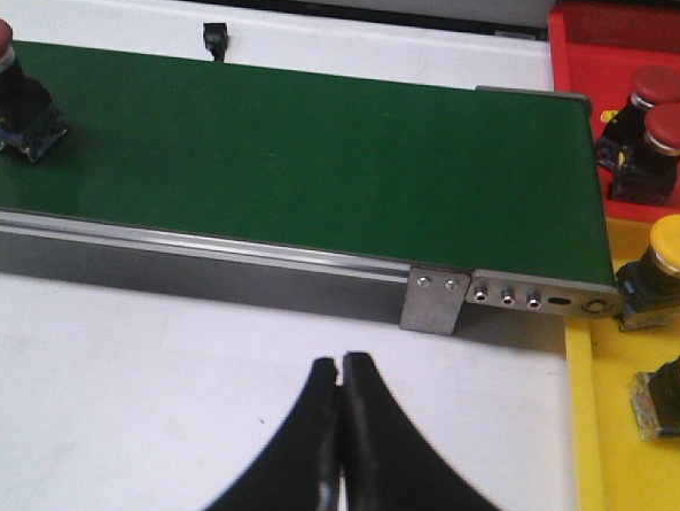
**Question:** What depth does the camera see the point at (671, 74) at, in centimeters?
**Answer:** Close to 37.9 centimeters.

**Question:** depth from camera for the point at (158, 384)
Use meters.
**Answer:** 0.341 meters or so.

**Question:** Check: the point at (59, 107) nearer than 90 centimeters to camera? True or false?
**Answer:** true

